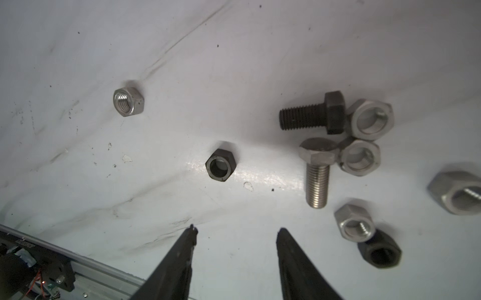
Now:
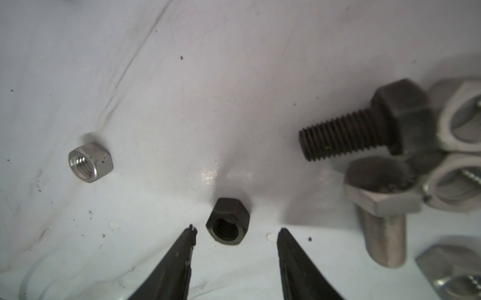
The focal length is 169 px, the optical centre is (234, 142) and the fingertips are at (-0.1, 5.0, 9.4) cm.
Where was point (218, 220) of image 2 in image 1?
[215, 160]
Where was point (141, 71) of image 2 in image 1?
[187, 47]
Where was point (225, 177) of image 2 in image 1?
[225, 134]
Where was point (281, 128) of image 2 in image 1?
[270, 107]
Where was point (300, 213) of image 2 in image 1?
[270, 168]
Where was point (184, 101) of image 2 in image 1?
[211, 74]
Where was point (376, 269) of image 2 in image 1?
[310, 218]
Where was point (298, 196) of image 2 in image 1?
[271, 157]
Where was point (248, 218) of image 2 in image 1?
[235, 167]
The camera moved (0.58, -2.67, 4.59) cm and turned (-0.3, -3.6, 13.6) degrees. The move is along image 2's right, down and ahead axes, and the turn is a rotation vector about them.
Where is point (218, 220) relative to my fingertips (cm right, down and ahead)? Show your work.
In image 1: (215, 160)
Lens distortion: small
Corrected for the turn = (215, 160) rotated by (0.3, 3.6, -13.6) degrees = (230, 162)
Shift in y = 162 - 220 = -58 px
Pixels from centre = 162 - 142 = 20 px
Depth = (focal length * move down - pixels from centre * move ahead) / shift = (169 * (-2.67) - 20 * 4.59) / (-58) = (-451.23 - 91.8) / (-58) = -543.03 / (-58) = 9.4 cm
Right of the camera ~ -0.9 cm
Down from the camera ~ 4.1 cm
Offset = (right, down, depth) - fingertips = (-0.9, 4.1, 9.4) - (-0.1, 5.0, 9.4) = (-0.8, -0.9, 0.0) cm
Between the fingers? yes
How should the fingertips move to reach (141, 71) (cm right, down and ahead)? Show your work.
In image 1: (187, 47)
Lens distortion: small
Corrected for the turn = (187, 47) rotated by (0.3, 3.6, -13.6) degrees = (177, 60)
Shift in x = 177 - 141 = 36 px
Pixels from centre = 177 - 234 = -57 px
Depth = (focal length * move right - pixels from centre * move ahead) / shift = (169 * 0.58 - (-57) * 4.59) / 36 = (98.02 - (-261.63)) / 36 = 359.65 / 36 = 10.0 cm
Right of the camera ~ -5.5 cm
Down from the camera ~ -3.9 cm
Offset = (right, down, depth) - fingertips = (-5.5, -3.9, 10.0) - (-0.1, 5.0, 9.4) = (-5.4, -8.9, 0.6) cm
Between the fingers? no
